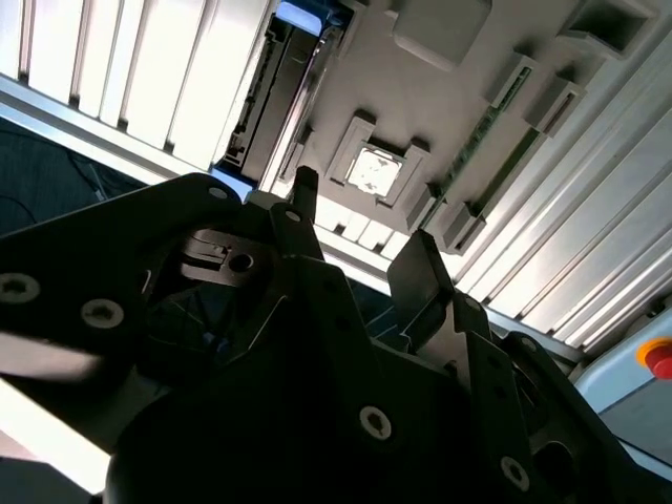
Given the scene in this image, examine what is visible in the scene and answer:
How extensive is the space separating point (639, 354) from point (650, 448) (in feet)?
0.495

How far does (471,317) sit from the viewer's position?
11.4cm

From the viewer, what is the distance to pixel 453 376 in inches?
3.66

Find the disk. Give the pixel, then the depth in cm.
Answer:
[275, 88], 16.3 cm

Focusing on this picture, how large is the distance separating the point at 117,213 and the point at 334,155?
0.247m

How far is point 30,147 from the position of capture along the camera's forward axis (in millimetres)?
1244

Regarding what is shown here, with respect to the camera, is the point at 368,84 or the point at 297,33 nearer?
the point at 297,33

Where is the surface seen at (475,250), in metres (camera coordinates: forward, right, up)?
(0.372, 0.126, -0.001)

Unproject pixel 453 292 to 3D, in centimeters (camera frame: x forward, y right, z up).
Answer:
(12.3, 3.5, -1.3)

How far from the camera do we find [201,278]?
0.106 metres

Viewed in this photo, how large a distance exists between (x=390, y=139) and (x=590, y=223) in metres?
0.187

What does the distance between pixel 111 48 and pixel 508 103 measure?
0.946 feet

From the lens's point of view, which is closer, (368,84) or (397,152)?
(368,84)

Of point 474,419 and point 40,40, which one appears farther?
point 40,40

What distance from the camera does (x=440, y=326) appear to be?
0.389 ft

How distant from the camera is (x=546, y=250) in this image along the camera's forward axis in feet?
1.198

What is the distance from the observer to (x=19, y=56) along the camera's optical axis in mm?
314

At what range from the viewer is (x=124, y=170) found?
356 mm
